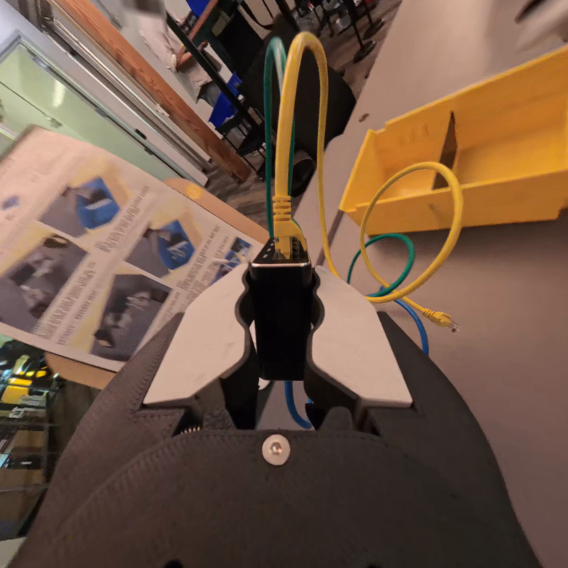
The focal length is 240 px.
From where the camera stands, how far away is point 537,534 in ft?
0.713

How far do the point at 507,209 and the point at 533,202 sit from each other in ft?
0.085

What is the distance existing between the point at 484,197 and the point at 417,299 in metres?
0.163

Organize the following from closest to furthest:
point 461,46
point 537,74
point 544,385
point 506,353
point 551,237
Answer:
point 544,385, point 506,353, point 551,237, point 537,74, point 461,46

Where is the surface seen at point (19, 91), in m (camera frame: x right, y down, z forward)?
(-3.730, -2.705, 3.355)

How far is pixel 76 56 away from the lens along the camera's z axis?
3.234m

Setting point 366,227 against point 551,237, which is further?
point 366,227

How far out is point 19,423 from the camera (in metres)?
3.011

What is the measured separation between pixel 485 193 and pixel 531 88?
20.4cm

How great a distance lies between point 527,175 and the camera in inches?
10.62

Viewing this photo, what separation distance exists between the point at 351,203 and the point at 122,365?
1.543ft

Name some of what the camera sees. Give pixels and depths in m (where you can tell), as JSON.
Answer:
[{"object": "green cord", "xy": [268, 123]}, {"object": "yellow cord", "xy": [282, 203]}, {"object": "printed instruction sheet", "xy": [92, 245], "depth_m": 0.338}, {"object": "black ethernet switch", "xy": [281, 319], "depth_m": 0.113}, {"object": "dark divider", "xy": [448, 150], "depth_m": 0.415}, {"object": "yellow bin", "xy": [461, 172]}]

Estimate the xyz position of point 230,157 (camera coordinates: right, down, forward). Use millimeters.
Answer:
(-647, -1523, 2871)

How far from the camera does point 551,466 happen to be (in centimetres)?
23.0

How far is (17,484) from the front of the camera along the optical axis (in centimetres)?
228.1

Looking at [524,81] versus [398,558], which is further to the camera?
[524,81]

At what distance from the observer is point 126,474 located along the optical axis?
0.047m

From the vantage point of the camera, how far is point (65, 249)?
1.076 feet
